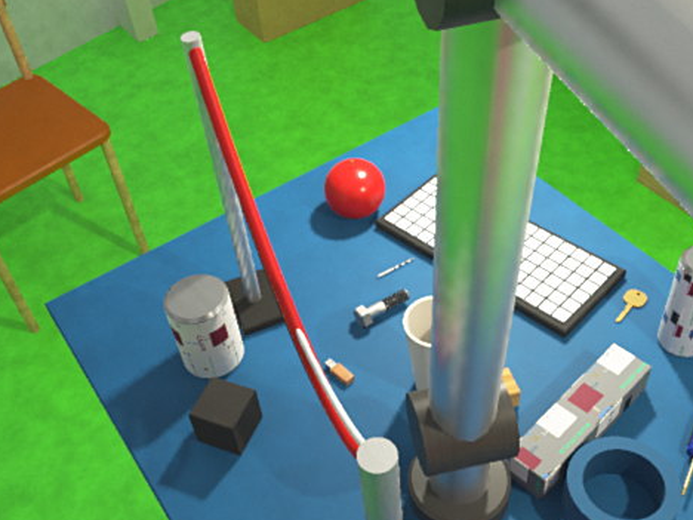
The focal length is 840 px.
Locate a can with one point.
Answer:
[205, 325]

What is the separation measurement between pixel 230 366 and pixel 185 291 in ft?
0.360

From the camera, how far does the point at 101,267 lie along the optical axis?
2444mm

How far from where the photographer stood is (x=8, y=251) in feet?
8.288

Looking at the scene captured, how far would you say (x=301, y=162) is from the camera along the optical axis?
8.878 ft

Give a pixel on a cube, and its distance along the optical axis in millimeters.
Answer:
[225,415], 887 millimeters

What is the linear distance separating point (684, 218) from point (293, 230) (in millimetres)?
1603

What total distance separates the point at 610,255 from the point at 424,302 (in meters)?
0.310

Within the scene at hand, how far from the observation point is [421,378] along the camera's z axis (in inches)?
36.19

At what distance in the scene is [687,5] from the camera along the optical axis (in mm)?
321

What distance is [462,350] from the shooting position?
0.620 m

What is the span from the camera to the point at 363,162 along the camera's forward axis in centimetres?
113.2

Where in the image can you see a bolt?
[379,308]

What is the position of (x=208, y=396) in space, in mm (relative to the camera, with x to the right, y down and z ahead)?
(-151, 148, 906)

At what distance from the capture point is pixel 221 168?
894 mm

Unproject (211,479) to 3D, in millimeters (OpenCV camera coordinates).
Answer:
(-146, 237, 896)
